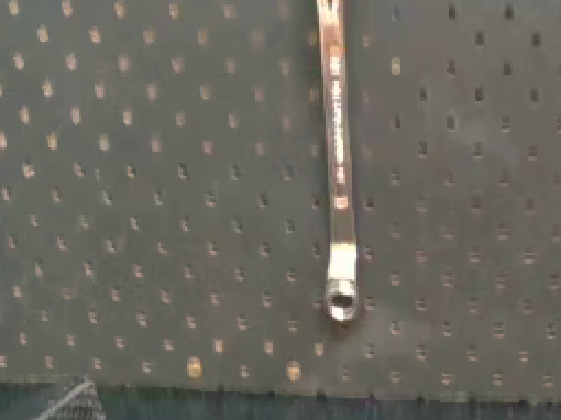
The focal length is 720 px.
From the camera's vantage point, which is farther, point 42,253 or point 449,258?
point 42,253

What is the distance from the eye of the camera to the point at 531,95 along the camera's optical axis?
0.315 meters

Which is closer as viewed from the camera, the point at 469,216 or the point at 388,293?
the point at 469,216

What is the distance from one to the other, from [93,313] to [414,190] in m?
0.182

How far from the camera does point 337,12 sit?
0.315 m

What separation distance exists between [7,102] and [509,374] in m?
0.285

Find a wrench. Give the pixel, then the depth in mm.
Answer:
[333, 106], 332 mm

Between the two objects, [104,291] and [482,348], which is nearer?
[482,348]

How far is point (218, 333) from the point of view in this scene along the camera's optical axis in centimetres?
38.9

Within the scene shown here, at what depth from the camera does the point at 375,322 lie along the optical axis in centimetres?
36.7

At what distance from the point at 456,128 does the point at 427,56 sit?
0.121 feet

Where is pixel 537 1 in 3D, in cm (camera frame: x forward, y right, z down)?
(30.2, 11.6, -9.5)

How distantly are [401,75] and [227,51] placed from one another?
8.3 centimetres

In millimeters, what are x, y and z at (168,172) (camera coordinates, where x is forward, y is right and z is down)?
(371, -53, -19)

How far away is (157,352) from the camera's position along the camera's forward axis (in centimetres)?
40.2

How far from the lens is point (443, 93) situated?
1.066 feet

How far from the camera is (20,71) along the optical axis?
37.6 centimetres

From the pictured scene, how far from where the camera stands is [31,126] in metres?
0.382
